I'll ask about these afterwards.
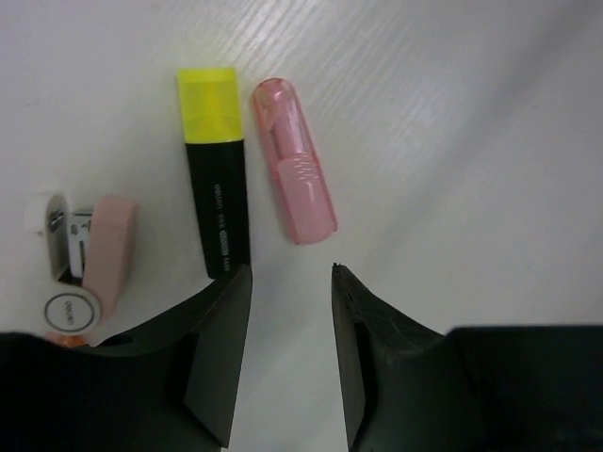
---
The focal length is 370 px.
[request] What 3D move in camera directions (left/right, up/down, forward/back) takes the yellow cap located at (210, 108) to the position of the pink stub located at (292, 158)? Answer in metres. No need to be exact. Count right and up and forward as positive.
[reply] 0.04, -0.02, 0.02
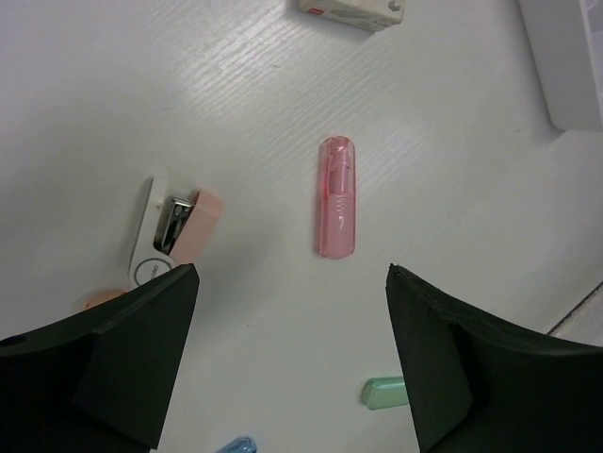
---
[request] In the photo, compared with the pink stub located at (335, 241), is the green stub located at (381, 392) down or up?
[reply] down
